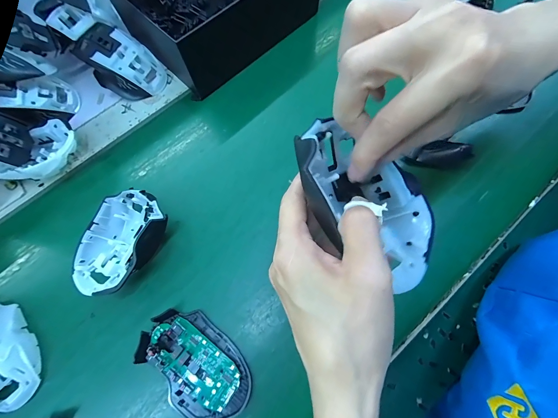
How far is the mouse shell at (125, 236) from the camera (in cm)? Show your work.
Endpoints: (149, 192), (88, 296)
True span ≈ 12.9 cm
Apparent span = √((149 − 88)² + (296 − 192)²) = 121 px
Focal length ≈ 270 px
Depth = focal length × true span ÷ apparent span = 270 × 12.9 ÷ 121 = 28.8 cm
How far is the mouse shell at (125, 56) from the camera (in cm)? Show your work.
Endpoints: (90, 27), (155, 95)
True span ≈ 12.6 cm
Apparent span = √((155 − 90)² + (95 − 27)²) = 94 px
Depth = focal length × true span ÷ apparent span = 270 × 12.6 ÷ 94 = 36.2 cm
